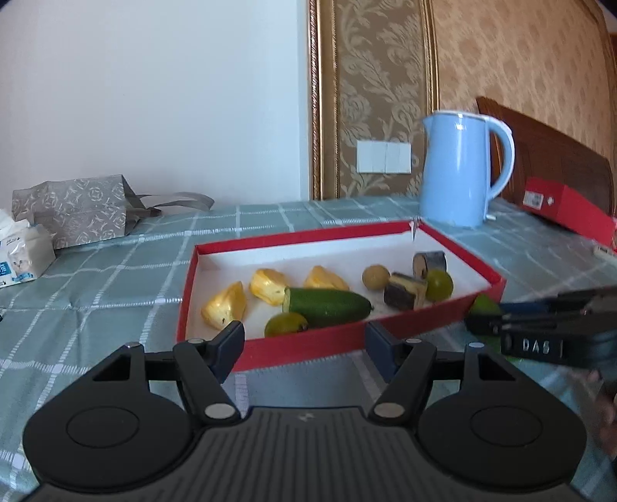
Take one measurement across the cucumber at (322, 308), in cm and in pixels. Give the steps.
Physical span ≈ 7.6 cm
Edges: (282, 306), (371, 311)
Span in pixels = √((371 - 282)² + (311 - 306)²) = 89 px
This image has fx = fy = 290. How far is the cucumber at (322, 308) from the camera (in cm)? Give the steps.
Depth = focal length · physical span / span in pixels = 290 · 7.6 / 89 = 24.8 cm
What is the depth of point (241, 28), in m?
0.61
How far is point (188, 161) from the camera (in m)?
0.73
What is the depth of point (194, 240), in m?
0.46
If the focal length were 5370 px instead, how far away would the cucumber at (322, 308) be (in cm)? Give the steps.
Depth = focal length · physical span / span in pixels = 5370 · 7.6 / 89 = 458.6 cm
